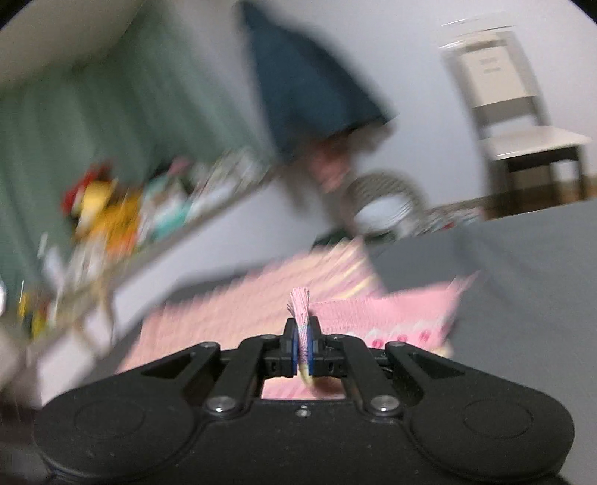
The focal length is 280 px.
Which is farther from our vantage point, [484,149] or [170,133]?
[170,133]

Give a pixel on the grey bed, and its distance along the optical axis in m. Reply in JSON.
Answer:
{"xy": [522, 261], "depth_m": 0.237}

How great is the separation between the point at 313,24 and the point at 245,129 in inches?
27.54

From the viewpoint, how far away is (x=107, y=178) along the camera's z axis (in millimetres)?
1018

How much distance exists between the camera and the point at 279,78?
0.957 m

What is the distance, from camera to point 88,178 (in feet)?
2.972

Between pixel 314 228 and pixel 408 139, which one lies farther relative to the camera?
pixel 314 228

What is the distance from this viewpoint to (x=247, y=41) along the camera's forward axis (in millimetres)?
959

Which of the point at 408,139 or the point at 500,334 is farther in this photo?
the point at 408,139

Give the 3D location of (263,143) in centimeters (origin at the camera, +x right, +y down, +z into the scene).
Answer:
(-19.7, -55.7, 126.0)

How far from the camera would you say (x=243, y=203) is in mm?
1150

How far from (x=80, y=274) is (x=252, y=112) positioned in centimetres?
108.0

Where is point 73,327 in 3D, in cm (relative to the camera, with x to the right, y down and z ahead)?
(-62.1, 18.6, 53.7)

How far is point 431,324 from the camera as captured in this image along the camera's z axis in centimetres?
23.0

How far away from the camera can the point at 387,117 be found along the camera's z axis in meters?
1.182

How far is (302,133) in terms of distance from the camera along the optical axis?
1.148 m

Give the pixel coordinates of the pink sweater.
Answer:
(376,316)

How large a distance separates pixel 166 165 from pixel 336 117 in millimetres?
932

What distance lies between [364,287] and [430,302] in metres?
0.110
